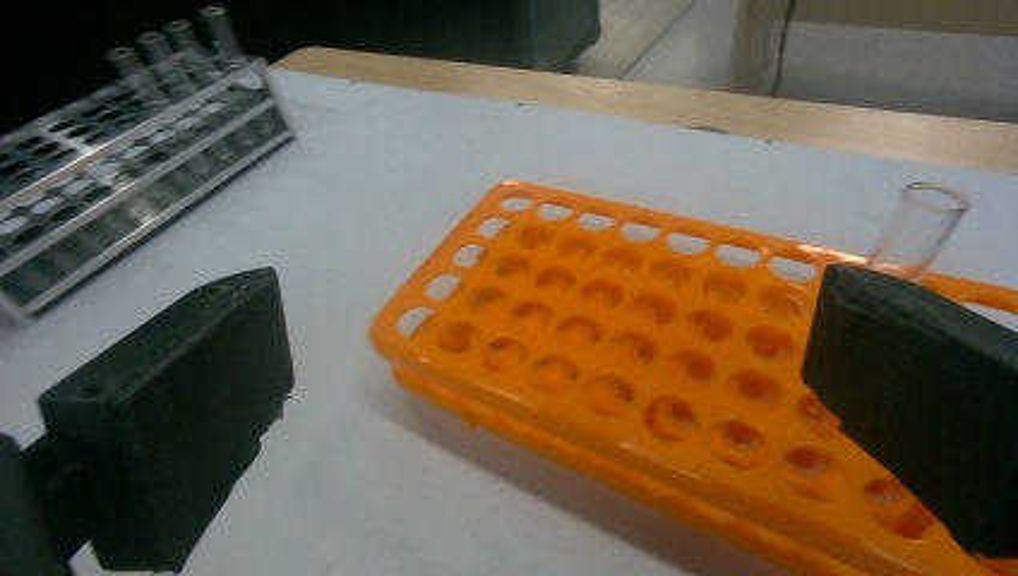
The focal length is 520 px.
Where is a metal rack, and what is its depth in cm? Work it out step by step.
Position in the image: (121, 157)
Opposite edges: (74, 104), (159, 226)
Apparent size = sqrt((159 - 74)^2 + (226 - 104)^2) = 149 px
Real size ≈ 11.5 cm
Depth = focal length * real size / apparent size = 520 * 11.5 / 149 = 40.1 cm
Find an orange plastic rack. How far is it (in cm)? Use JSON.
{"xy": [596, 322], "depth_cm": 21.2}
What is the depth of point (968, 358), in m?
0.060
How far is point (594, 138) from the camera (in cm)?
39.7
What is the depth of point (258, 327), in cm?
7.8
